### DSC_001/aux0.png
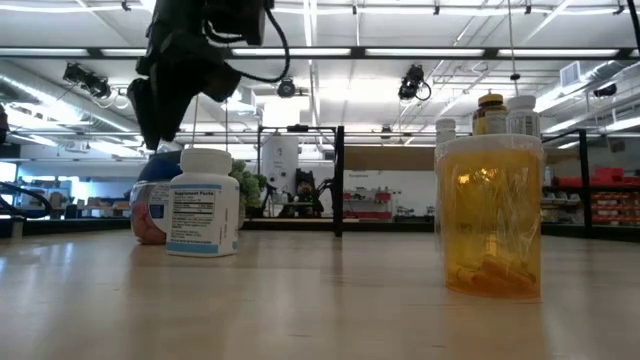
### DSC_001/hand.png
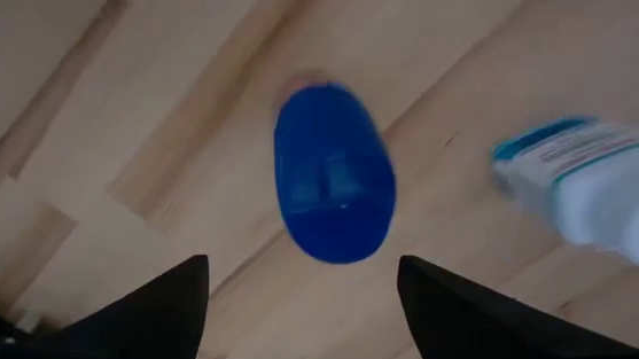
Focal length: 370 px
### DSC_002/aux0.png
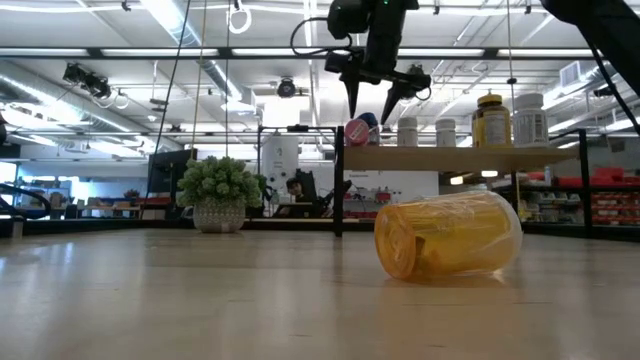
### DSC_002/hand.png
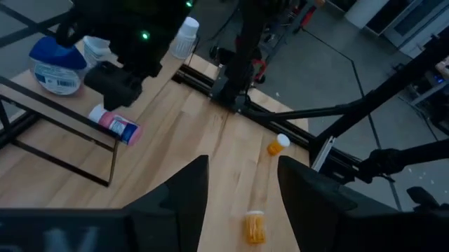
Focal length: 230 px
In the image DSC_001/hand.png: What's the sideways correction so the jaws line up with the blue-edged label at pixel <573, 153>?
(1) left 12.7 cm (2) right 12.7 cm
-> (2) right 12.7 cm
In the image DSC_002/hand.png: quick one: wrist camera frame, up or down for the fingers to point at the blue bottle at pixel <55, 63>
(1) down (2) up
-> (2) up
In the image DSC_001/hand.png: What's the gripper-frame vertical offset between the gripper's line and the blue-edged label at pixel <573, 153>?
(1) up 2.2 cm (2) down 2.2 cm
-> (1) up 2.2 cm
